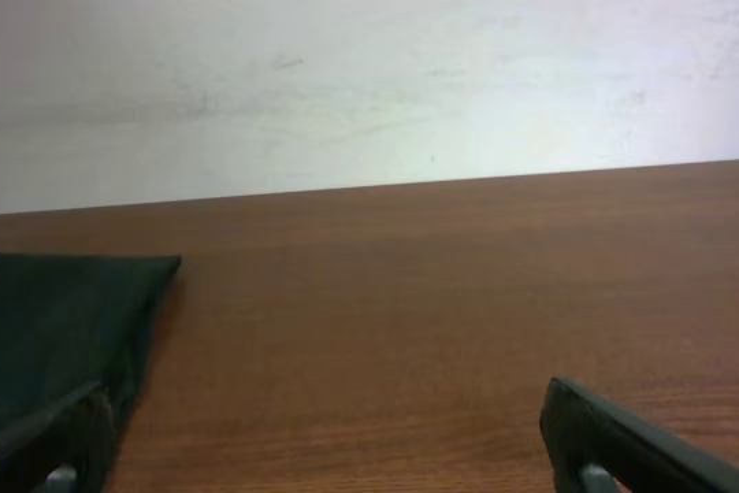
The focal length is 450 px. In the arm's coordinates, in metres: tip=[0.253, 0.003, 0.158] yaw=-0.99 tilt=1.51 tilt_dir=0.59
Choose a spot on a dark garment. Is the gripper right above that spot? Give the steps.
Dark garment: at (33, 330)
Spot straight below the gripper: below the picture
Gap right in the picture ≈ -0.256 m
Gap up in the picture ≈ 0.213 m
Picture right, in the arm's axes = (cos(yaw), sin(yaw)) = (cos(-0.99), sin(-0.99)) = (0.549, -0.836)
Picture up, in the arm's axes = (-sin(yaw), cos(yaw)) = (0.836, 0.549)
Move = gap right · picture right + gap up · picture up = -0.256 · (0.549, -0.836) + 0.213 · (0.836, 0.549) = (0.038, 0.331) m
Target = tip + move = (0.253, 0.003) + (0.038, 0.331) = (0.291, 0.334) m
Length of the move = √(0.038² + 0.331²) = 0.333 m
Lined up (within 0.02 m)? 0.333 ≥ 0.02, so no
